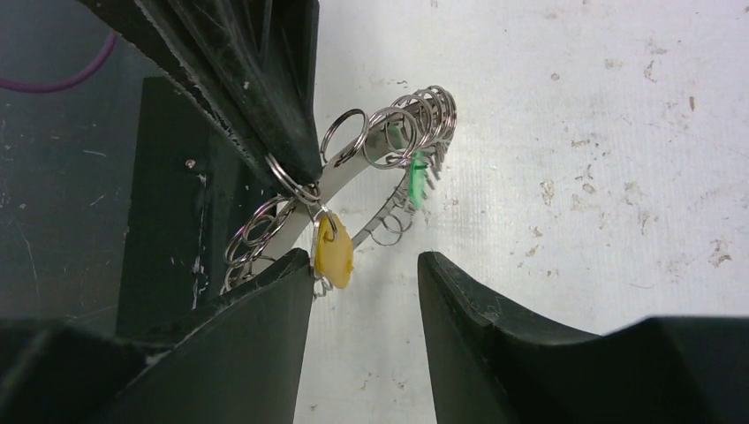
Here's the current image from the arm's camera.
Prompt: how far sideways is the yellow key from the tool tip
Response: left: 0.5in

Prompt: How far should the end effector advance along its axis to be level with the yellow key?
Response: 0.5in

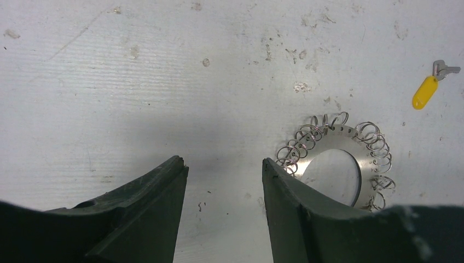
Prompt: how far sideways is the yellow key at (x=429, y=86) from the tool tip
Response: right: 10.1in

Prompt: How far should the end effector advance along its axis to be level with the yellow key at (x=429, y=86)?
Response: 6.2in

